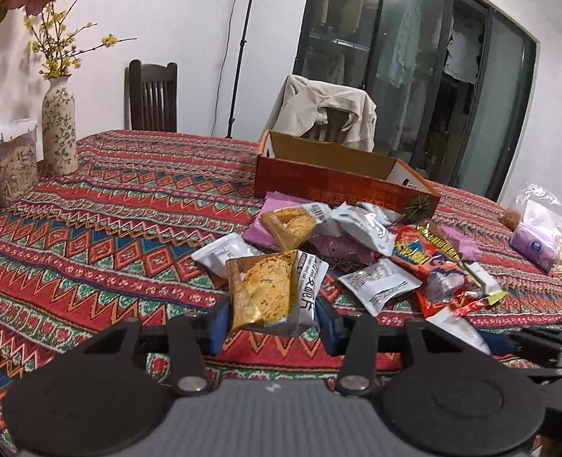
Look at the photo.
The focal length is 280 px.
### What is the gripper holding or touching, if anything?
a gold and silver packet

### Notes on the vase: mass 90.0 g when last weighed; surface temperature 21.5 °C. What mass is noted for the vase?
90.0 g

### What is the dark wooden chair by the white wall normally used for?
sitting on

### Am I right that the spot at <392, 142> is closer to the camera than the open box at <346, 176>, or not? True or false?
False

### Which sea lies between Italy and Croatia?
The Adriatic Sea lies between Italy and Croatia.

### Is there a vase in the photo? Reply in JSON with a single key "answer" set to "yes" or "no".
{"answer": "yes"}

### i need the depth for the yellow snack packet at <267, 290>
13.9 cm, roughly.

